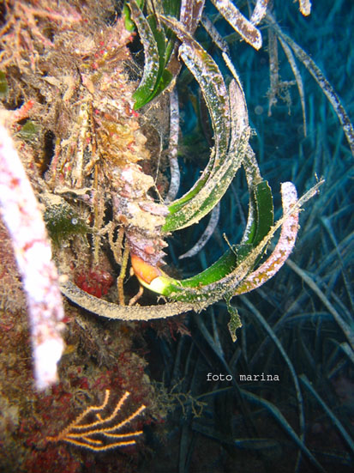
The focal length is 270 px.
Input: gripper aperture needed for the yellow-orange object at (144, 269), in mm? A rough figure will do. Tell me briefly.
Output: My estimate is 10 millimeters.
Input: For this image, determine the depth of the yellow-orange object at (144, 269). In mm, please. A rough figure will do. Tell me briefly.
Output: Around 147 millimeters.
